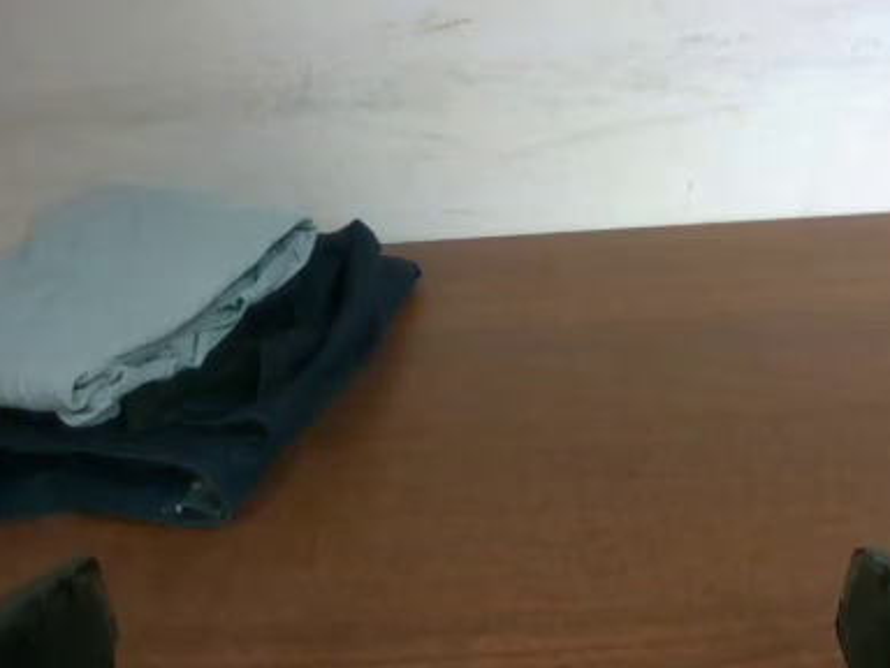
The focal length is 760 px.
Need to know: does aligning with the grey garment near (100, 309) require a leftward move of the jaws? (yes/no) yes
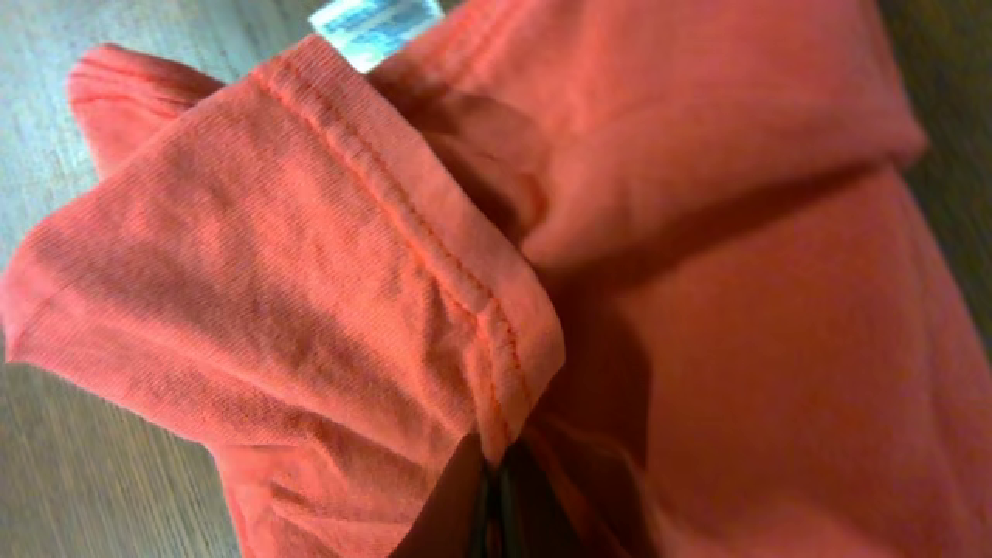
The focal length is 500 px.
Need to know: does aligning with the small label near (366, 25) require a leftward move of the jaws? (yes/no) yes
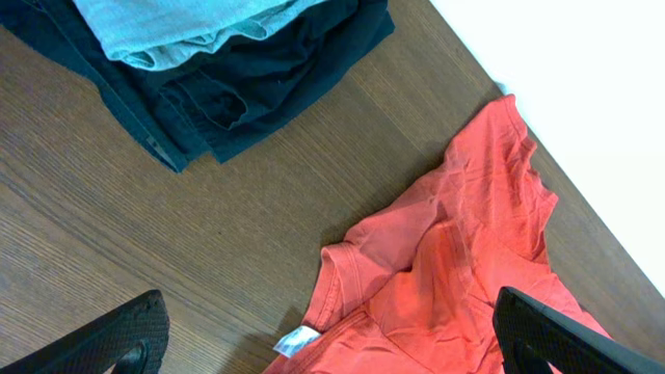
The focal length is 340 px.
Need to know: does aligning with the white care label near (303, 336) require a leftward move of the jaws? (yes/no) yes
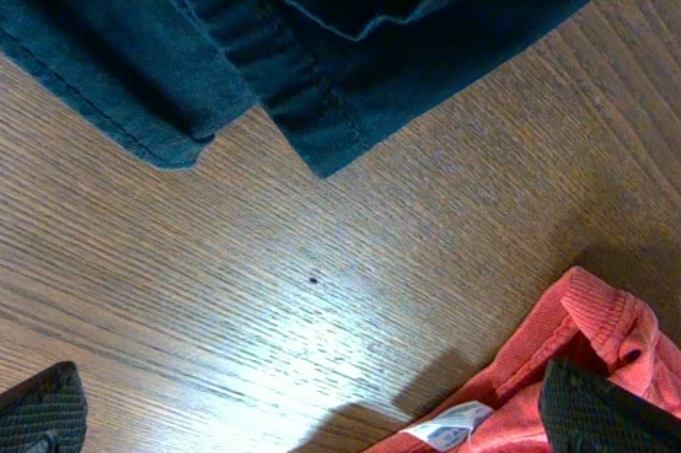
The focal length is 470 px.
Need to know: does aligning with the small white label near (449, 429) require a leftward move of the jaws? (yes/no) no
